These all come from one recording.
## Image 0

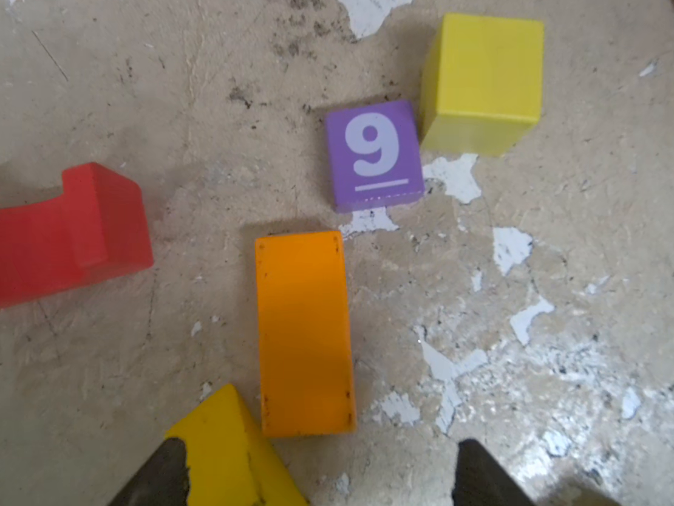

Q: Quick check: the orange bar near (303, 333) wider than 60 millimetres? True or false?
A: False.
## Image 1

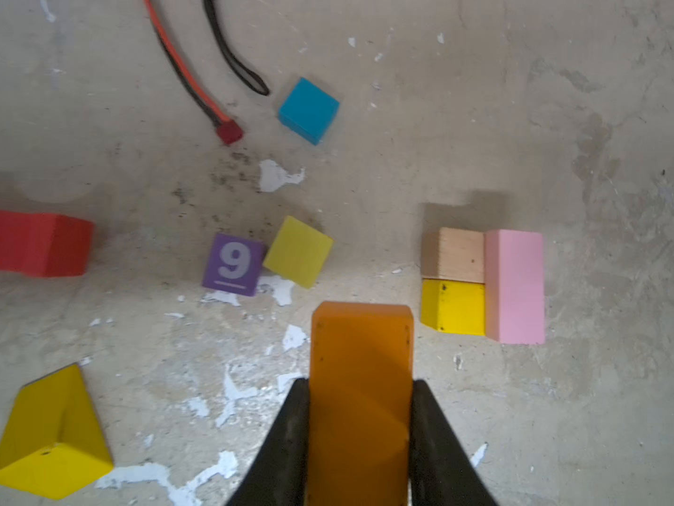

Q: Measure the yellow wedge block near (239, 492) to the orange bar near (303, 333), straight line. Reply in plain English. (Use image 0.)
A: It's about 44 millimetres.
